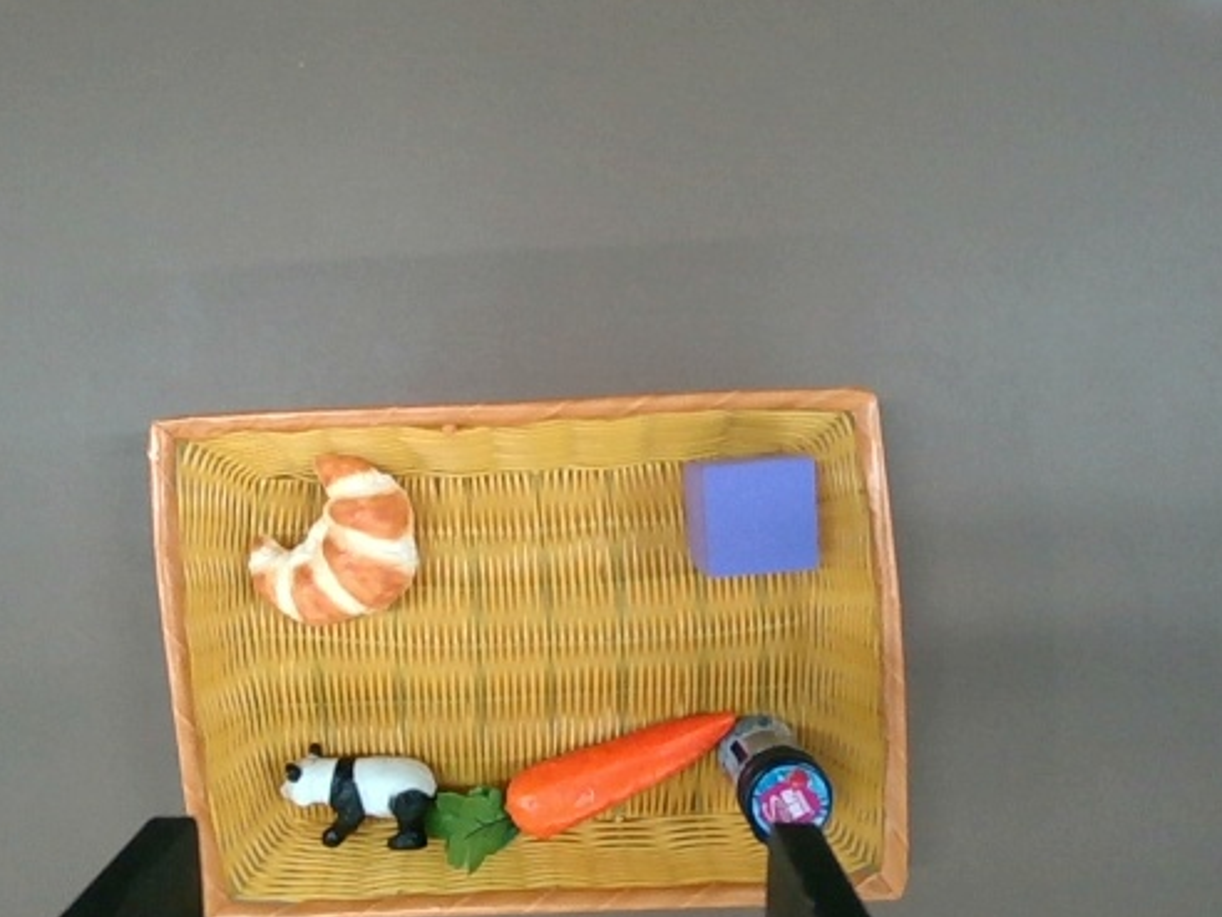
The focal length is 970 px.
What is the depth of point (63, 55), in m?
0.567
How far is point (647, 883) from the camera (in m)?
0.542
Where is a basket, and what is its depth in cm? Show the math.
Location: (562, 627)
Edge pixels: (170, 674), (900, 641)
Size in the image = sqrt((900 - 170)^2 + (674 - 641)^2) = 731 px
Physical size ≈ 39.6 cm
Distance from the camera = focal length * physical size / size in the image = 970 * 39.6 / 731 = 52.5 cm
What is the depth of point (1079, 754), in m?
0.592
